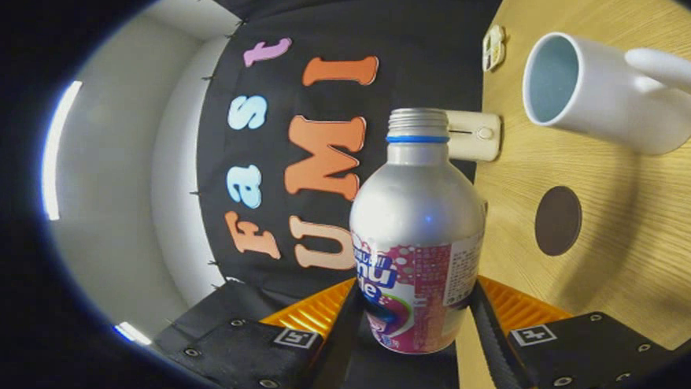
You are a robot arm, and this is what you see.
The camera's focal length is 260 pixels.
Input: Estimate the camera's range to the white ceramic cup seen at (590, 93). Use millimetres. No need to be exact. Number only.
Output: 83
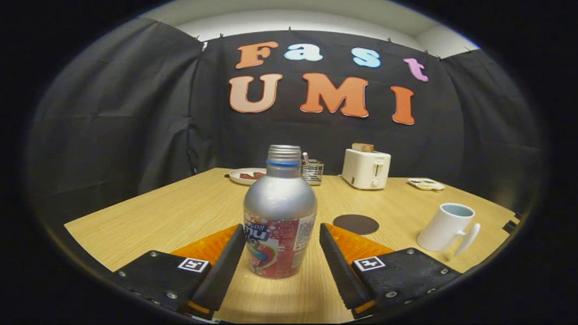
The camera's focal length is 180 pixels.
Input: Estimate the camera's range to the table seen at (186, 207). Use millimetres. No need to be exact. Number only.
Output: 370
